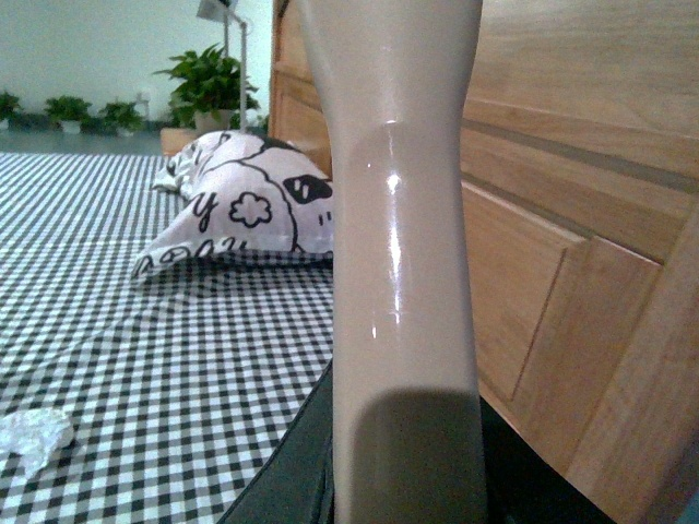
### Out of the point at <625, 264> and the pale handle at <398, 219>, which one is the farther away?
point at <625, 264>

